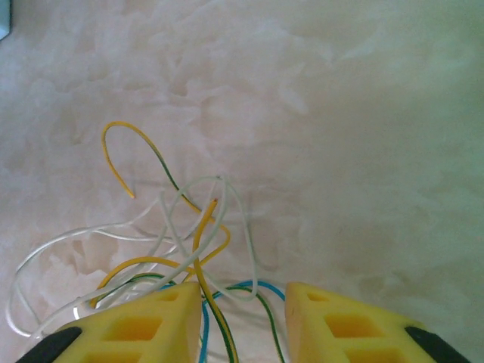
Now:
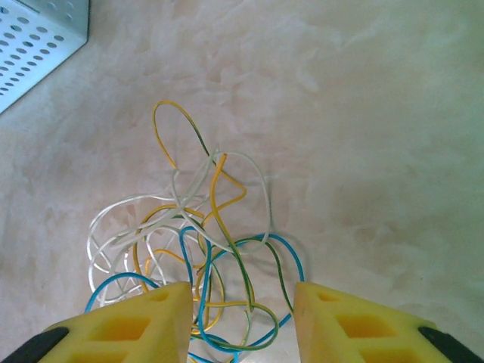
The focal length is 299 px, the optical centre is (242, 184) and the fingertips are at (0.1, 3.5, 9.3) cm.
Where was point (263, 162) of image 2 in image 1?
[244, 196]
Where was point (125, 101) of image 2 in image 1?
[65, 111]
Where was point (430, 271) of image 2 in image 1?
[449, 328]
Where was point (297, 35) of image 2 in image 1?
[279, 45]
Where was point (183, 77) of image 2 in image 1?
[139, 87]
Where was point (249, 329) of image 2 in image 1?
out of view
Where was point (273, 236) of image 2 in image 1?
[262, 284]
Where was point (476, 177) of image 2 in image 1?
out of view
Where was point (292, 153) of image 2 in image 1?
[279, 185]
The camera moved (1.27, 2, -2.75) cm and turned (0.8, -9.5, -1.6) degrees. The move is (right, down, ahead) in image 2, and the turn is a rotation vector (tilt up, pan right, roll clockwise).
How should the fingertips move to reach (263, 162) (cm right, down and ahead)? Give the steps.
Same point in image 1: (244, 196)
Lens distortion: small
With the camera's turn undone = (244, 196) rotated by (-0.8, 9.5, 1.6) degrees = (294, 201)
Disparity in y = 201 - 162 = 39 px
Pixels from centre = 201 - 184 = 17 px
Depth = (focal length * move down - pixels from centre * move ahead) / disparity = (299 * 2 - 17 * (-2.75)) / 39 = (598 - (-46.75)) / 39 = 644.75 / 39 = 16.5 cm
Right of the camera = (x - centre x) * depth / focal length = (263 - 242) * 16.5 / 299 = 1.2 cm
Down from the camera = (y - centre y) * depth / focal length = (162 - 184) * 16.5 / 299 = -1.2 cm
From the fingertips = (right, down, depth) - fingertips = (1.2, -1.2, 16.5) - (0.1, 3.5, 9.3) = (1.1, -4.7, 7.2) cm
Between the fingers? no
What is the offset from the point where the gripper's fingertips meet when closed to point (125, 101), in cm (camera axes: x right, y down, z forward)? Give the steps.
Same point in image 1: (65, 111)
Lens distortion: small
With the camera's turn undone = (65, 111) rotated by (-0.8, 9.5, 1.6) degrees = (129, 117)
Disparity in y = 117 - 101 = 16 px
Pixels from centre = 117 - 184 = -67 px
Depth = (focal length * move down - pixels from centre * move ahead) / disparity = (299 * 2 - (-67) * (-2.75)) / 16 = (598 - 184.25) / 16 = 413.75 / 16 = 25.9 cm
Right of the camera = (x - centre x) * depth / focal length = (125 - 242) * 25.9 / 299 = -10.1 cm
Down from the camera = (y - centre y) * depth / focal length = (101 - 184) * 25.9 / 299 = -7.2 cm
From the fingertips = (right, down, depth) - fingertips = (-10.1, -7.2, 25.9) - (0.1, 3.5, 9.3) = (-10.2, -10.7, 16.6) cm
Between the fingers? no
